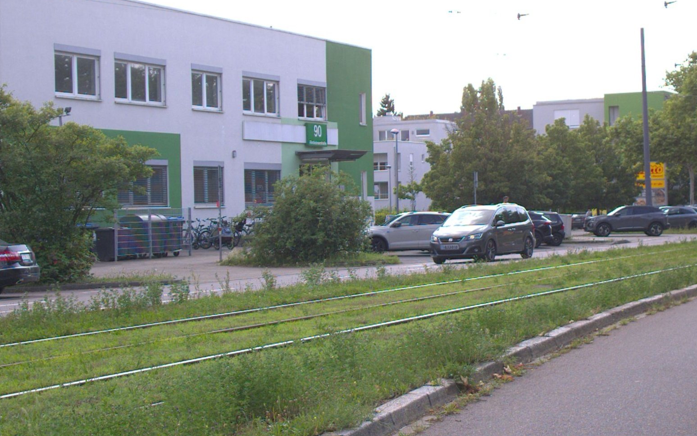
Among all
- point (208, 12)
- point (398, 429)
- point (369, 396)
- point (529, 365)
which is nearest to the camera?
point (398, 429)

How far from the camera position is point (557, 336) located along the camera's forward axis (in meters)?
15.4

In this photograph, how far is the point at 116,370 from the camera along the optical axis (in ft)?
46.7

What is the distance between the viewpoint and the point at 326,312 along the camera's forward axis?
2202 centimetres

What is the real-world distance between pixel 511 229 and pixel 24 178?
15.7 m

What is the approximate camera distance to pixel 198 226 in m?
51.7

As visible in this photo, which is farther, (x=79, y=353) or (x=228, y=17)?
(x=228, y=17)

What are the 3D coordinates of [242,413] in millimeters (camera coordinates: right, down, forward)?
(-648, 1185, 9421)

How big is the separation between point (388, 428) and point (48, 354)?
7.53 meters

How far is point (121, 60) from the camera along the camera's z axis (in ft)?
182

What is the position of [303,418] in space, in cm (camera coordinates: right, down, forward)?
(-28, 128, 989)

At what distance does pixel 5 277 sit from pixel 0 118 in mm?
5751

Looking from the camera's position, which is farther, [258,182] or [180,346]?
[258,182]

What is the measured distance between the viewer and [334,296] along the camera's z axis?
2507cm

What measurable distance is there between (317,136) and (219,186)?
856 cm

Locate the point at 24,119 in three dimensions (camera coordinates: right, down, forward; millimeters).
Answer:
(-7291, -2208, 34680)

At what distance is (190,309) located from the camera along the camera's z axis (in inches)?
874

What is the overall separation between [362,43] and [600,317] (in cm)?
5695

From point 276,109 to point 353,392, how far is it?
55.9m

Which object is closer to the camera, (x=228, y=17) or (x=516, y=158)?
(x=228, y=17)

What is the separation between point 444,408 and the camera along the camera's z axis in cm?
1087

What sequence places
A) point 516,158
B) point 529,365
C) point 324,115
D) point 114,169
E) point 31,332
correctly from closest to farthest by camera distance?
point 529,365 → point 31,332 → point 114,169 → point 324,115 → point 516,158

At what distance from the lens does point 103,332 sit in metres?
18.8
